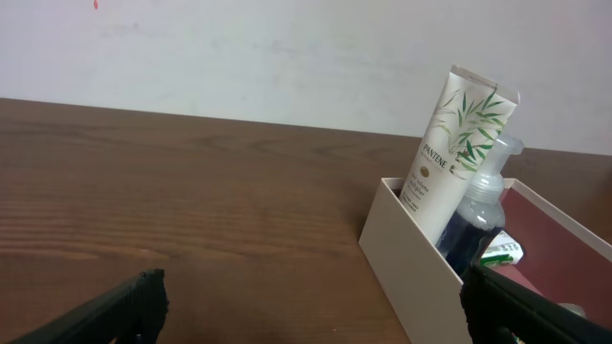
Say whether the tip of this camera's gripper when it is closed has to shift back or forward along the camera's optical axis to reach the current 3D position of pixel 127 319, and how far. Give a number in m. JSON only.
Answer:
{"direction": "back", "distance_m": 0.020}

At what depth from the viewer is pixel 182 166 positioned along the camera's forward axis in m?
0.437

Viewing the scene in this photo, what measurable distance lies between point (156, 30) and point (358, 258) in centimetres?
46.5

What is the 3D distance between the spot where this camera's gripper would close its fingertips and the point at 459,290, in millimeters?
165

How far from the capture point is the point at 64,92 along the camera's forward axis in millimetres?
521

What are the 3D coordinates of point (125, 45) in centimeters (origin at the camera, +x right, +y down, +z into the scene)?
(-29.6, -20.6, 49.8)

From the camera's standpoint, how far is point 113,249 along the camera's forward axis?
0.299 m

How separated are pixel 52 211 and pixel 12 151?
0.494 ft

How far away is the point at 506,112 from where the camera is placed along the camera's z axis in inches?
8.26

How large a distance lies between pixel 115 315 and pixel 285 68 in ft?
1.758

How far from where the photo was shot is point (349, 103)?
0.619 metres

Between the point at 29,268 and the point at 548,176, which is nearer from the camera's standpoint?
the point at 29,268

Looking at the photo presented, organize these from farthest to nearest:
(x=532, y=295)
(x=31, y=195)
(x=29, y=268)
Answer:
1. (x=31, y=195)
2. (x=29, y=268)
3. (x=532, y=295)

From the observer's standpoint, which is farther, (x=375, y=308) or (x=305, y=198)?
(x=305, y=198)

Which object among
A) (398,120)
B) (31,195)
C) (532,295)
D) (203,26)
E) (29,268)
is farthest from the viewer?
(398,120)

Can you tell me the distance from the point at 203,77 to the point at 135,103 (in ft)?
0.431

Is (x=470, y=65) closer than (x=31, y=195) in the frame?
No

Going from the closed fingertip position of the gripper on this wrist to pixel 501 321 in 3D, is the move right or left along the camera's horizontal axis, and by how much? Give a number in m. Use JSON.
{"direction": "right", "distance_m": 0.049}

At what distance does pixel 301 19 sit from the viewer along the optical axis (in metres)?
0.520

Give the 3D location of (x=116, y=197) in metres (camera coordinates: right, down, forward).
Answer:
(-0.225, 0.029, 0.361)

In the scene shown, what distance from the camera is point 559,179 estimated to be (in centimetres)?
62.8

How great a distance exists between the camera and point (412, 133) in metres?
0.686

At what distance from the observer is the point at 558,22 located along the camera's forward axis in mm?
599

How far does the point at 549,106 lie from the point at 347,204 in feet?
1.993

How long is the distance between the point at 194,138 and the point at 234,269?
0.284 meters

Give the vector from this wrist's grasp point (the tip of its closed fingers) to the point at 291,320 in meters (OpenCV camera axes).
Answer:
(-0.014, 0.095, 0.173)

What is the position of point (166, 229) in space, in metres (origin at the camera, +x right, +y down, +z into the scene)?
(-0.152, 0.062, 0.333)
